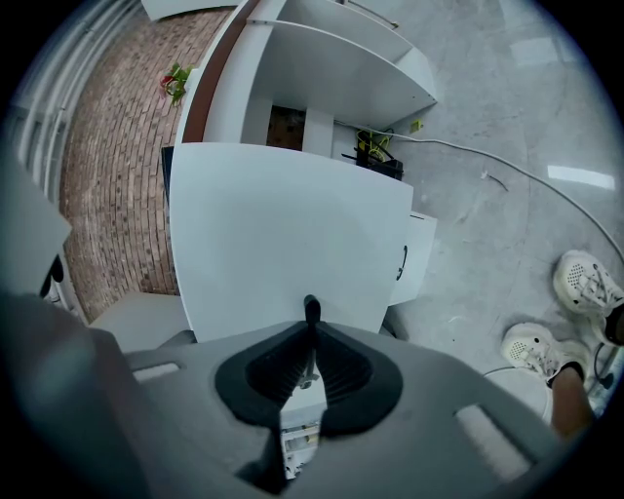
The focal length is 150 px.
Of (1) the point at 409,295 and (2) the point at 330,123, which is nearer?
(1) the point at 409,295

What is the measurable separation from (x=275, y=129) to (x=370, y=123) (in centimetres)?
56.5

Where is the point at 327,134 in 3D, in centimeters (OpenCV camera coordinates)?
(10.1, -64.7, 72.4)

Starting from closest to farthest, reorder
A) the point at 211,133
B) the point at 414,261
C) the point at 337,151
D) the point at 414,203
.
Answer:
the point at 211,133
the point at 414,261
the point at 414,203
the point at 337,151

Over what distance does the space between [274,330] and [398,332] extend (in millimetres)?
830

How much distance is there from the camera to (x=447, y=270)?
0.456 meters

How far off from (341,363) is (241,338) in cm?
5.9

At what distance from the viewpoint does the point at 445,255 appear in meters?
0.466

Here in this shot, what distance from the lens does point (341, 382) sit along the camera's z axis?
0.226 ft

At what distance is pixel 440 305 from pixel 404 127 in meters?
0.889

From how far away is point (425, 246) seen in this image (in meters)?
0.510

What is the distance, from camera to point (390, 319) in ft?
2.333

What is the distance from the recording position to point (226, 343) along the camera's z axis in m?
0.068

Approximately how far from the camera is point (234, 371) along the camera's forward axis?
0.048 m

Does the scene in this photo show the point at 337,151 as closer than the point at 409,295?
No

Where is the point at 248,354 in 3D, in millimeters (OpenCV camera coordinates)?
(-30, 51, 61)

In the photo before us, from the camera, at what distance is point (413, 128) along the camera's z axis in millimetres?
537
